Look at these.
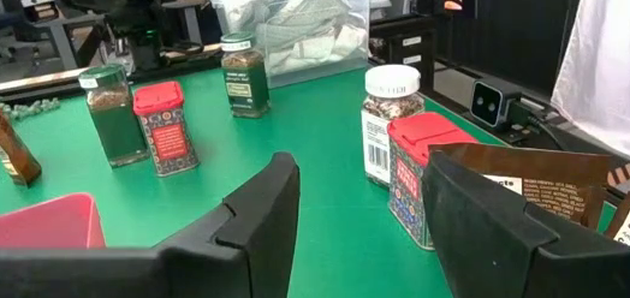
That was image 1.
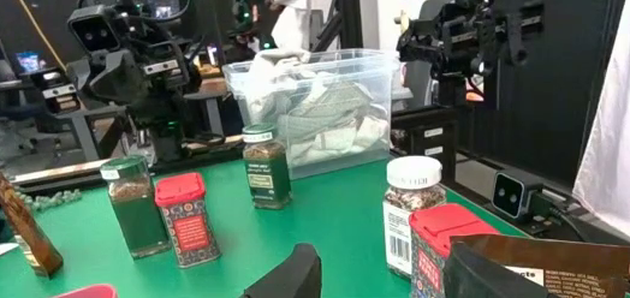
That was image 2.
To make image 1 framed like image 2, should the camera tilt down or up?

up

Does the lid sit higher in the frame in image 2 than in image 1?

no

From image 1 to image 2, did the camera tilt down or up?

up

